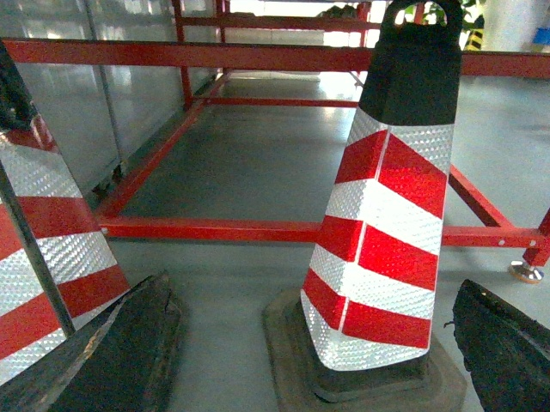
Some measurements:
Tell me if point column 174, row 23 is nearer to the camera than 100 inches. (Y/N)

Y

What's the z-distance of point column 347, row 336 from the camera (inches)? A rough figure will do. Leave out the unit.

22

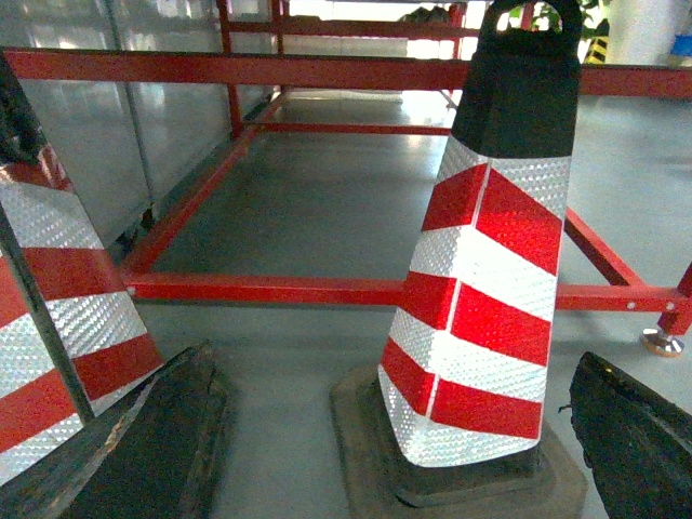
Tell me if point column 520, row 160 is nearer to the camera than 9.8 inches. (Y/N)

N

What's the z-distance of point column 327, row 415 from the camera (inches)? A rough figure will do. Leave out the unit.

30

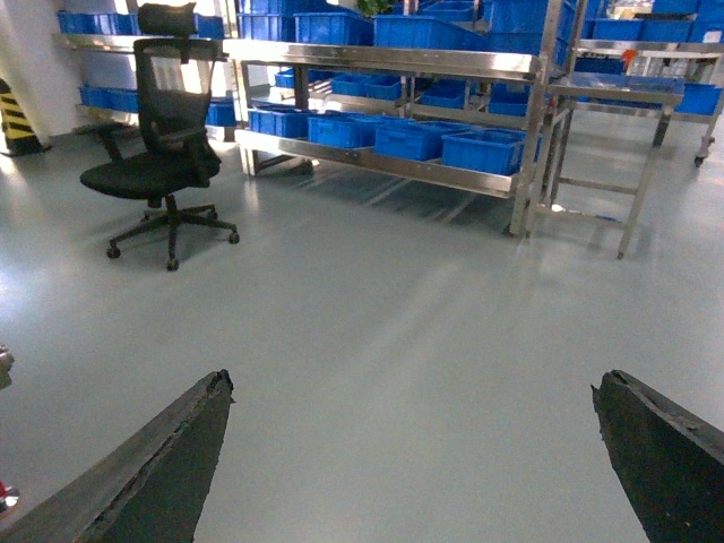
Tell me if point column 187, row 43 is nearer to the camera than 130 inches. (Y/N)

Y

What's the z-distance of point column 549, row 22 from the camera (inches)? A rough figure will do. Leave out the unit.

76

